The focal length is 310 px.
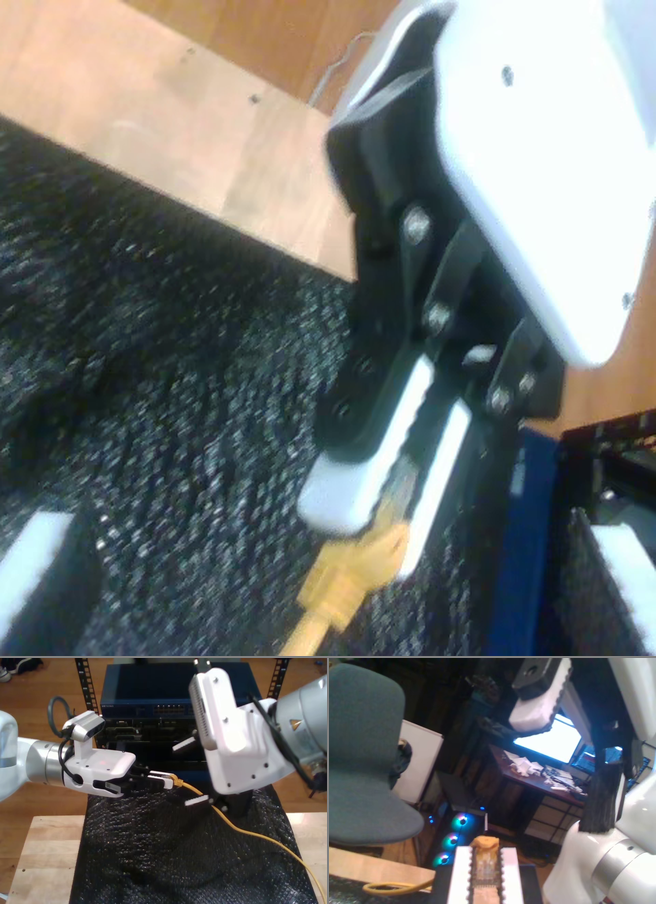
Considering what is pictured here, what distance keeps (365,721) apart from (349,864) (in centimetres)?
86.0

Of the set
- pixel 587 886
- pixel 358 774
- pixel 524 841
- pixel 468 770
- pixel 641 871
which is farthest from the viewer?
pixel 524 841

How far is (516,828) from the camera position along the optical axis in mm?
2850

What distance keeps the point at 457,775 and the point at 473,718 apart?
547 mm

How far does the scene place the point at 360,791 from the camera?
1.437 meters

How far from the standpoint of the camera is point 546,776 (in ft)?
6.390

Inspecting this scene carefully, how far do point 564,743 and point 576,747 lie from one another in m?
0.103

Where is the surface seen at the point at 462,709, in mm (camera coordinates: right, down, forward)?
(-239, -572, 2446)

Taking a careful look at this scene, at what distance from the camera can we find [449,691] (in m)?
2.435

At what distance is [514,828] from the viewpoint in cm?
284.7

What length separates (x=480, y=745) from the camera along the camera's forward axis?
2258 mm

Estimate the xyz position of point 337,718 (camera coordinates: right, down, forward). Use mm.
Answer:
(-638, -263, 1284)

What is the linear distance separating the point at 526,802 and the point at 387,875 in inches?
84.43

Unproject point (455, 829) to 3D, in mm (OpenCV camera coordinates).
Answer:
(-209, 256, 1756)

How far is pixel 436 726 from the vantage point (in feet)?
8.177

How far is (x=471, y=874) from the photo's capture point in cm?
12.2

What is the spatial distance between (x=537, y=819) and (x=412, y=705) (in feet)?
4.623

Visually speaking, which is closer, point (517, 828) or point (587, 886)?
point (587, 886)

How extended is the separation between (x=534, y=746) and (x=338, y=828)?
1.369m

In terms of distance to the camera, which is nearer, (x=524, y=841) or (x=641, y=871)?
(x=641, y=871)

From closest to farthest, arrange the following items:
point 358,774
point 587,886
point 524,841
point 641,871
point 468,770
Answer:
point 641,871 → point 587,886 → point 358,774 → point 468,770 → point 524,841

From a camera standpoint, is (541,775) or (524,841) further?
(524,841)

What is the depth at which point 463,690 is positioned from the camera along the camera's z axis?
8.044ft
